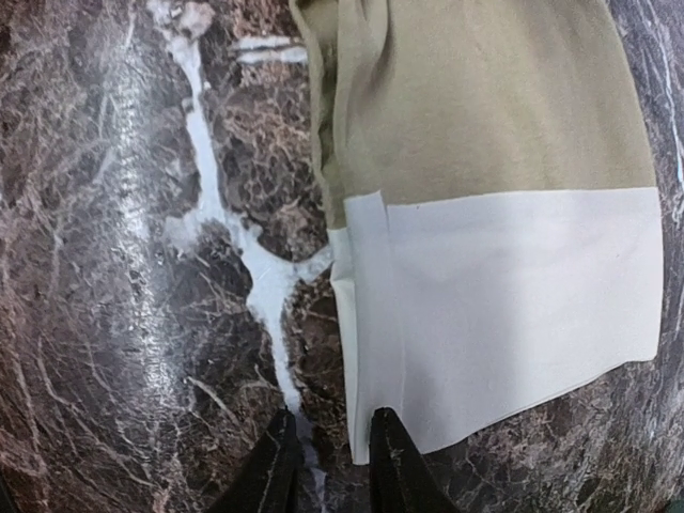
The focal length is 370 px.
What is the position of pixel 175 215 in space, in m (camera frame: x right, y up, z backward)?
(-0.041, 0.011, -0.091)

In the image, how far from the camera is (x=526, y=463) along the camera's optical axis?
0.371 feet

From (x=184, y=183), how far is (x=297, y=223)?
0.033m

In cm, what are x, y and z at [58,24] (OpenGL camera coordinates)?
(-9.2, 7.8, -8.1)

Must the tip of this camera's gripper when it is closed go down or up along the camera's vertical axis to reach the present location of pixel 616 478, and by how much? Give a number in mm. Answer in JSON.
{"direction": "down", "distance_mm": 64}

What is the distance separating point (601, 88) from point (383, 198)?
11.7 centimetres

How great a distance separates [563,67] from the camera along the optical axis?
11.2 centimetres

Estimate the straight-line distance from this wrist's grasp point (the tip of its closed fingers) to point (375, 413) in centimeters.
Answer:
1.5

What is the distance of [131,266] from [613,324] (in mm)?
174

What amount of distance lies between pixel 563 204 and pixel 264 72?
108 millimetres

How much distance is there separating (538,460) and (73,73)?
214mm

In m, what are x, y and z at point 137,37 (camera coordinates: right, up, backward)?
(-0.059, 0.067, -0.087)

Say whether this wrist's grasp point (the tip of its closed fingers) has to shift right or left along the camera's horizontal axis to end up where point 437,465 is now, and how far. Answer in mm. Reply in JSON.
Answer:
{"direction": "right", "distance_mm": 35}

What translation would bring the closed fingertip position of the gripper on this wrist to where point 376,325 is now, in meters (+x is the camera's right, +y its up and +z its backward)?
(0.012, 0.033, -0.005)

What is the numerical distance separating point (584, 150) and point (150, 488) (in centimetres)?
19.0

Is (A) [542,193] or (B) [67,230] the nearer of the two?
(B) [67,230]

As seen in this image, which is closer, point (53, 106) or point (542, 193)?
point (53, 106)

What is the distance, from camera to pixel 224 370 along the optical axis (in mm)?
93

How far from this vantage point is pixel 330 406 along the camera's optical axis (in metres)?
0.099

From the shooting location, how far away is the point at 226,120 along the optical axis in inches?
3.65

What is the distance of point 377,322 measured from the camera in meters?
0.099

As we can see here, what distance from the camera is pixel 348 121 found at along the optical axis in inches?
3.80

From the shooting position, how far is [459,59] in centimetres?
10.3

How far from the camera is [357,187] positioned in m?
0.098
